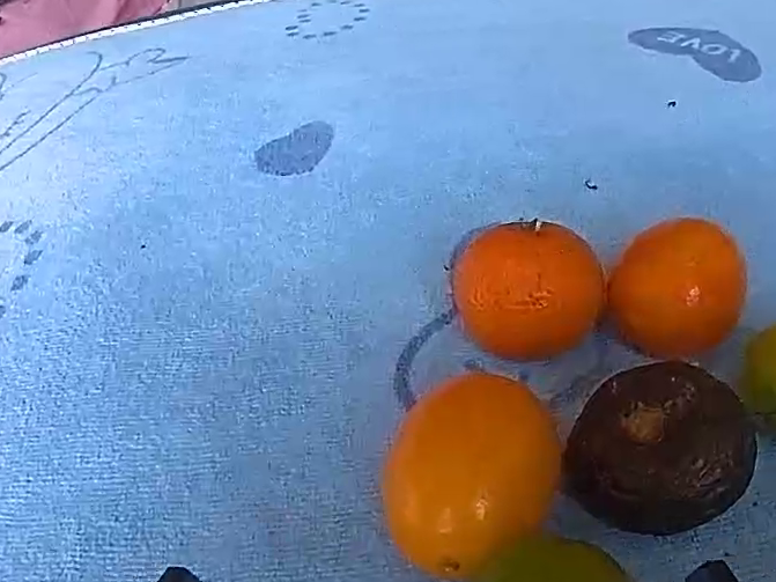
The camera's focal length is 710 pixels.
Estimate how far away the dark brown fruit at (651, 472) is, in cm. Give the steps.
Actual size ≈ 3.8 cm
Edge pixels: (621, 529), (706, 373)
Size in the image = √((706 - 621)² + (529 - 373)²) = 178 px
Distance = focal length × actual size / size in the image = 710 × 3.8 / 178 = 15.2 cm
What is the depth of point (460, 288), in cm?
17.8
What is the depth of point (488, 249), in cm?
17.5
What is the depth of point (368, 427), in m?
0.176
